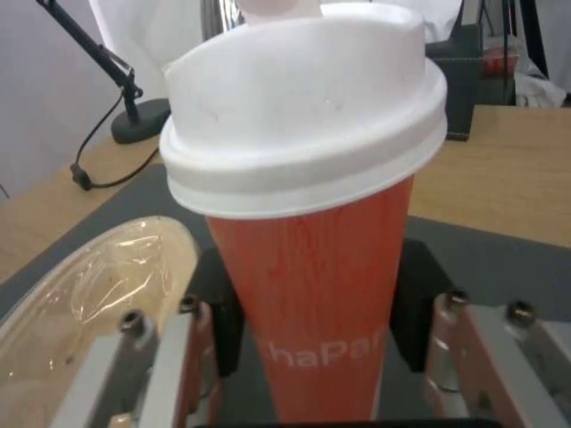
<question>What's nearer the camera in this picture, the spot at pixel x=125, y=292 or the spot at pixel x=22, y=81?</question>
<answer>spot at pixel x=125, y=292</answer>
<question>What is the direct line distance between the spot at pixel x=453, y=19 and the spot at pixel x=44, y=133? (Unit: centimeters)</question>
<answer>108.4</answer>
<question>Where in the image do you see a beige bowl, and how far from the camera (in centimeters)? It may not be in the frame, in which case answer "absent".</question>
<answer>x=89, y=297, 25.1 centimeters</answer>
